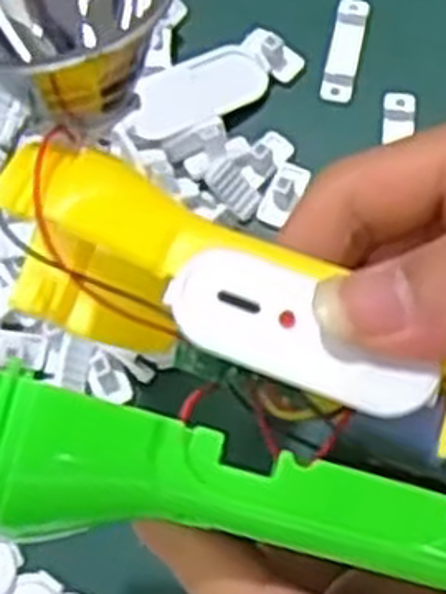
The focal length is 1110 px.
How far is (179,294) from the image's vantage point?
0.648ft

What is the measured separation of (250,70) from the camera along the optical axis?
341 millimetres

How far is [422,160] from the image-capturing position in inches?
9.00

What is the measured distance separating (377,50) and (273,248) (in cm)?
15.8

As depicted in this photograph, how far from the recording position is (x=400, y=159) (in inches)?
9.09

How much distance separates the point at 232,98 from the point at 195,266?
149 mm

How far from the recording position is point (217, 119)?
1.093ft

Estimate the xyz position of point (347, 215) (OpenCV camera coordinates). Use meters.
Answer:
(0.027, -0.017, 0.235)

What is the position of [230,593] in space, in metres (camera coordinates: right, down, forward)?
(0.002, 0.053, 0.207)

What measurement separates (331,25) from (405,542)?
0.663 ft

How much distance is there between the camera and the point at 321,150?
0.334 meters

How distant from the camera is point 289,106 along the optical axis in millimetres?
340

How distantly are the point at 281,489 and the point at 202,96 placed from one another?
0.174 m

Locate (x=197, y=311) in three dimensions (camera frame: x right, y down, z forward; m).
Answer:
(-0.004, 0.002, 0.196)

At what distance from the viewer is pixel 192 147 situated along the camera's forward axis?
33.1cm

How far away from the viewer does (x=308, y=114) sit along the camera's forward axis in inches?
13.35
